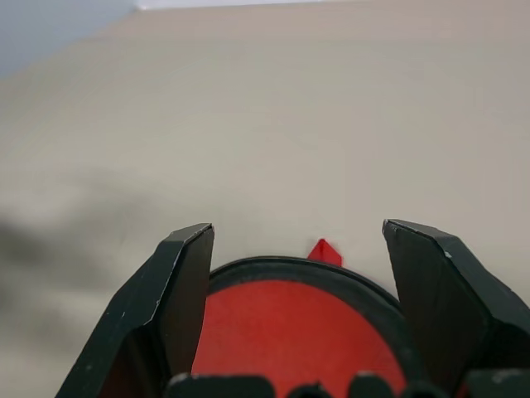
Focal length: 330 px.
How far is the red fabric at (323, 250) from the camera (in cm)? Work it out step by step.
True span ≈ 1.7 cm
Opposite edges: (313, 248), (339, 254)
Apparent span = sqrt((339 - 313)^2 + (254 - 248)^2) = 27 px
Depth = focal length * true span / apparent span = 330 * 1.7 / 27 = 20.8 cm
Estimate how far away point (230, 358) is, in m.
0.177
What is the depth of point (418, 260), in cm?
8.0
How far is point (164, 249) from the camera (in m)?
0.075
